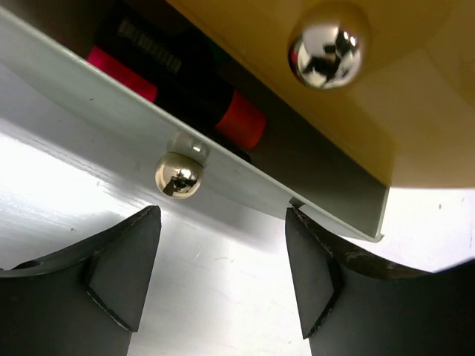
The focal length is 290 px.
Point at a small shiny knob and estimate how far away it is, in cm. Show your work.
Location: (179, 174)
Edge pixels: (157, 166), (198, 186)
Apparent span = sqrt((198 - 157)^2 + (186 - 166)^2) = 46 px
Real span: about 2.0 cm
Depth = focal length * real span / apparent span = 290 * 2.0 / 46 = 12.6 cm
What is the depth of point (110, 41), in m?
0.123
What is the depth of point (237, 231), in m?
0.225
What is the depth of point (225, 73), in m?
0.190
